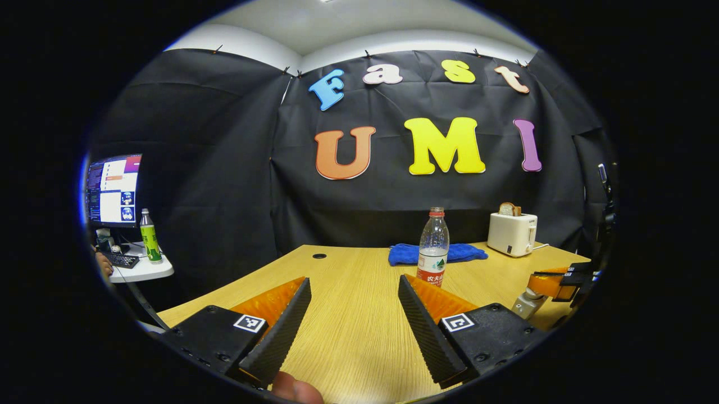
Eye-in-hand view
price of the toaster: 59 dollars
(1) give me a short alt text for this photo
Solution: a two-fingered gripper over a wooden table, with colorful letters hanging on a black curtain behind it.
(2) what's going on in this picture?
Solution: a fisheye view shows gripper jaws in front of a wooden table holding a plastic bottle, a blue cloth and a toaster, with big colorful letters on a black backdrop.
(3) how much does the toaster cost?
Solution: 59 dollars
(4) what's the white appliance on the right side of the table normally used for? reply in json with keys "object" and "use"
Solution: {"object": "toaster", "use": "toasting slices of bread"}
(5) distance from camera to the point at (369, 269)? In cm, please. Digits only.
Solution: 49.4
